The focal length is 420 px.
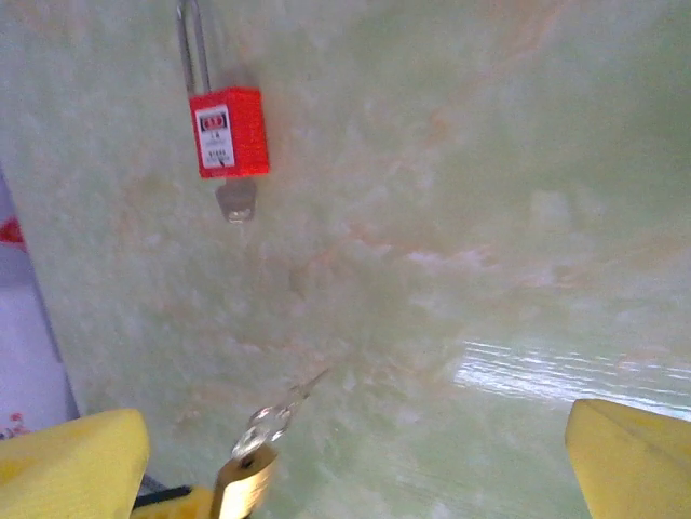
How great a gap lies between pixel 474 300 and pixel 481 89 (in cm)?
8.7

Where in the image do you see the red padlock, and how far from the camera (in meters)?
[229,132], 0.219 meters

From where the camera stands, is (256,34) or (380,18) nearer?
(380,18)

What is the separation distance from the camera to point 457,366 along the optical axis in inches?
7.85

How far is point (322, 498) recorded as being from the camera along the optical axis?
288 mm

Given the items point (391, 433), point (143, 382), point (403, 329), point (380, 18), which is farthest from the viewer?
point (143, 382)

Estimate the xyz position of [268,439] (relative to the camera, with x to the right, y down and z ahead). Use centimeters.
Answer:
(-2.9, 6.5, 15.2)

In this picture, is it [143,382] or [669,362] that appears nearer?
[669,362]

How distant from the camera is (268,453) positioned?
15.6 cm

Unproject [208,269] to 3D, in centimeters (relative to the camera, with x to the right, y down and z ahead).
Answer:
(-9.9, 0.7, 29.8)

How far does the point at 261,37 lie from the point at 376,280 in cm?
13.9

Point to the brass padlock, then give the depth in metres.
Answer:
(245, 488), 0.153 metres

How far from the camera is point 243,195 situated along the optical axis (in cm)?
24.2

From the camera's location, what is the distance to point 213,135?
22.7 centimetres

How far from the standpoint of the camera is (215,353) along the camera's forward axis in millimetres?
321

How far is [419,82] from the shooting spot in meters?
0.175

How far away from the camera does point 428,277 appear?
0.196 meters

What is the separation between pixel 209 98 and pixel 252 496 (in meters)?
0.190

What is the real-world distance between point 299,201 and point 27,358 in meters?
0.581
